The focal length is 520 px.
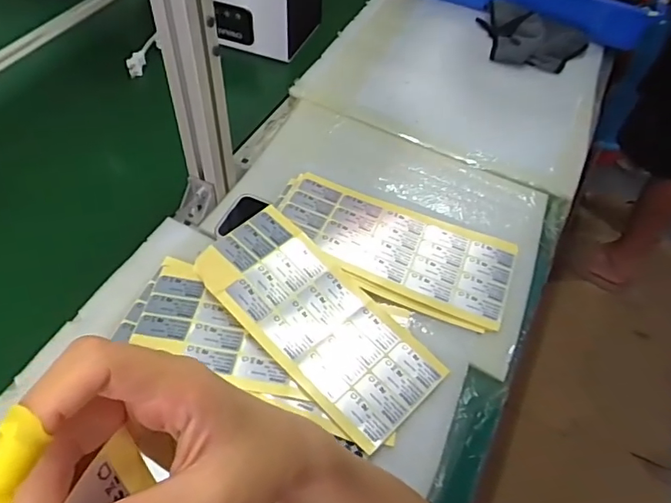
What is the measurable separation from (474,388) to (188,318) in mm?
303

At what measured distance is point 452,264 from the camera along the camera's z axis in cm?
61.3

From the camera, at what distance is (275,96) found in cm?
89.0

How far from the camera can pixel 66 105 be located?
31.20 inches

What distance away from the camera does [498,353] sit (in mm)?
551

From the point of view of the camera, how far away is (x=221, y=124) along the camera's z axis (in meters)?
0.59

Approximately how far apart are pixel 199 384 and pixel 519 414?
1335 mm

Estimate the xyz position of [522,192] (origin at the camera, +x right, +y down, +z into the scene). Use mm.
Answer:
(250, -79, 700)

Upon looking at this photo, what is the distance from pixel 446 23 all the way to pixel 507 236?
1.655 ft

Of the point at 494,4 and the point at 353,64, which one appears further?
the point at 494,4

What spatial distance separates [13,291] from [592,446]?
1276 millimetres

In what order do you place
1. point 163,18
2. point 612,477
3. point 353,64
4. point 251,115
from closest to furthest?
point 163,18 < point 353,64 < point 251,115 < point 612,477

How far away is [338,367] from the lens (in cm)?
52.1

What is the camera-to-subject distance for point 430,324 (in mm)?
564

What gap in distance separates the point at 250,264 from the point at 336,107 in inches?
11.97

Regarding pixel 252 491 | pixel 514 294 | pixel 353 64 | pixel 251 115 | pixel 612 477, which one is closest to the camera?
pixel 252 491

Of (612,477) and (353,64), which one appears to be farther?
(612,477)

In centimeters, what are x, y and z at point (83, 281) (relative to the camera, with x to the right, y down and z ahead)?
(-28.9, 3.4, 59.7)

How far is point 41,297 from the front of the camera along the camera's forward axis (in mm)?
592

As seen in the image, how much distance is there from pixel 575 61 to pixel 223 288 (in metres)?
0.77

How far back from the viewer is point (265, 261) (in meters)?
0.58

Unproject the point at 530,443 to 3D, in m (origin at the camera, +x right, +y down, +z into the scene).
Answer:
(0.516, 0.508, 1.381)

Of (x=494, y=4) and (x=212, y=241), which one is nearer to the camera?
(x=212, y=241)
